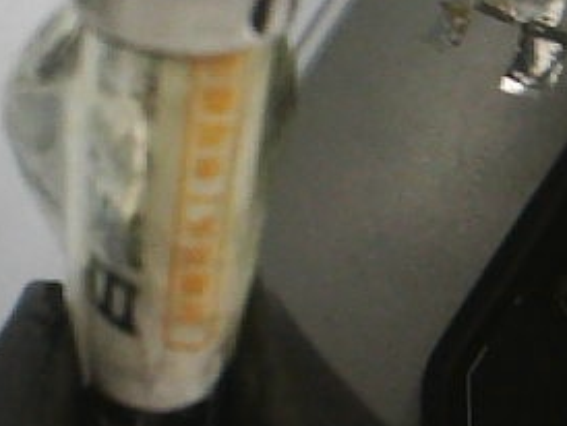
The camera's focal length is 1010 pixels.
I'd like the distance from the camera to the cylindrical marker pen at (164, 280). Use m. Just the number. 0.10
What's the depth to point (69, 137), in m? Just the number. 0.10
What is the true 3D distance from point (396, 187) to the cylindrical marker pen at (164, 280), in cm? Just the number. 97
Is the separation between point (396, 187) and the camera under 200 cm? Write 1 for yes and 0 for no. 1
